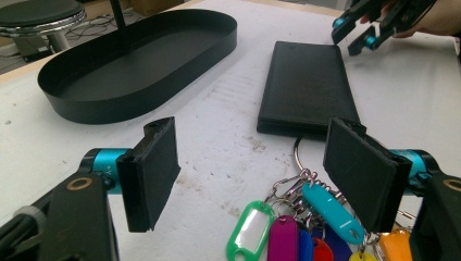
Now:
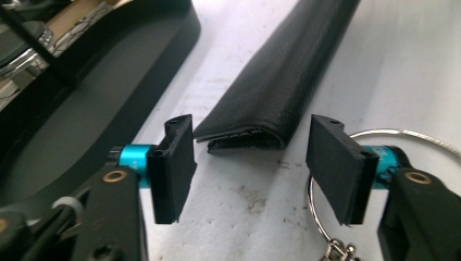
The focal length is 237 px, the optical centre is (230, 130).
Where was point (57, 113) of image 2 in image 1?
[109, 65]
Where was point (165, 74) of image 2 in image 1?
[207, 62]
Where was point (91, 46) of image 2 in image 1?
[148, 29]
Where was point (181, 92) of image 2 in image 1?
[215, 78]
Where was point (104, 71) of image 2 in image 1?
[154, 49]
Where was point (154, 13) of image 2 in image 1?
[202, 24]
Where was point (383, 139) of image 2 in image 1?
hidden
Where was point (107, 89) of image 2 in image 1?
[155, 61]
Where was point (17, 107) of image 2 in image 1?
[84, 49]
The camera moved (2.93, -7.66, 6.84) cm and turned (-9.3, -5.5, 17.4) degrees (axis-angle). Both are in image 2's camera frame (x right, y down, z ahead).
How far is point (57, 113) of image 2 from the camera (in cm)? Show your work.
Match in image 1: (109, 65)
Lens distortion: small
Without the rotation = (109, 65) rotated by (9.3, 5.5, -17.4) degrees = (112, 63)
Parallax in x = 112 - 57 = 55 px
Pixels from centre = 112 - 230 = -118 px
Depth = (focal length * move right - pixels from centre * move ahead) / parallax = (237 * 2.93 - (-118) * 6.84) / 55 = (694.41 - (-807.12)) / 55 = 1501.53 / 55 = 27.3 cm
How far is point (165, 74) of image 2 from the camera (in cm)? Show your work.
Match in image 1: (207, 62)
Lens distortion: small
Without the rotation = (207, 62) rotated by (9.3, 5.5, -17.4) degrees = (203, 27)
Parallax in y = 27 - 74 = -47 px
Pixels from centre = 27 - 130 = -103 px
Depth = (focal length * move down - pixels from centre * move ahead) / parallax = (237 * (-7.66) - (-103) * 6.84) / (-47) = (-1815.42 - (-704.52)) / (-47) = -1110.9 / (-47) = 23.6 cm
